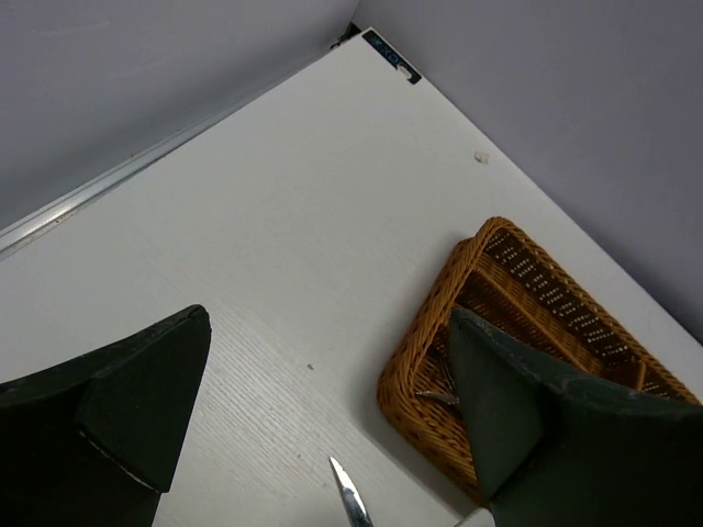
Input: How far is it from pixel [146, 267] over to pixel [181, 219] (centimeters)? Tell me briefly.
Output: About 6.1 centimeters.
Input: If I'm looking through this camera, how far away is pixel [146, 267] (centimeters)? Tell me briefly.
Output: About 38.7 centimeters.
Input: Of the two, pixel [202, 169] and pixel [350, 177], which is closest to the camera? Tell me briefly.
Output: Should be pixel [202, 169].
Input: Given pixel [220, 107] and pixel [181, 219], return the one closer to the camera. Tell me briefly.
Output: It's pixel [181, 219].
